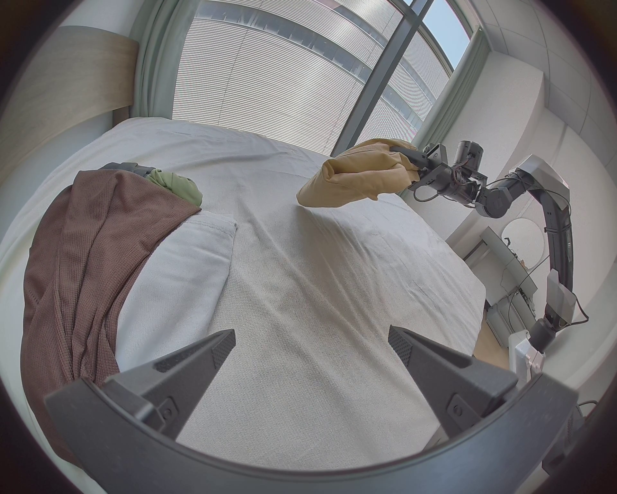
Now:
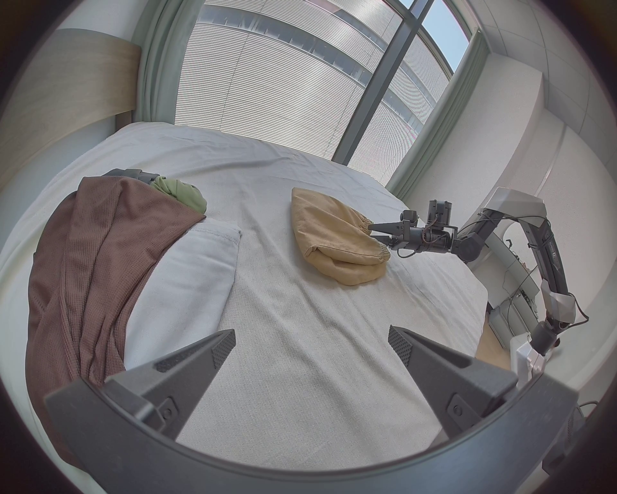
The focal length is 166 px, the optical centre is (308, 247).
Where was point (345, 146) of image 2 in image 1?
[344, 142]
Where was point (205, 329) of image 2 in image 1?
[198, 322]
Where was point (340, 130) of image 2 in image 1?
[338, 126]
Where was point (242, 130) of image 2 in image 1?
[240, 125]
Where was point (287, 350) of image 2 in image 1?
[282, 344]
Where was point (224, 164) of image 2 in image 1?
[221, 158]
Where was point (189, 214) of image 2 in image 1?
[184, 206]
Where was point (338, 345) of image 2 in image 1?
[335, 339]
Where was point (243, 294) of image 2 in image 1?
[238, 287]
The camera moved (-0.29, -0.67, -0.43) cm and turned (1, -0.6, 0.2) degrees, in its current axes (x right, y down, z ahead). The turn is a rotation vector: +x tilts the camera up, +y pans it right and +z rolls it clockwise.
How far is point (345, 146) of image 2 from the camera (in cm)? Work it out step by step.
Match in image 1: (344, 142)
Lens distortion: too large to triangulate
Depth: about 132.5 cm
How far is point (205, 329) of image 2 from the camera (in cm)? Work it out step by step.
Match in image 1: (198, 322)
Lens distortion: too large to triangulate
Depth: about 15.4 cm
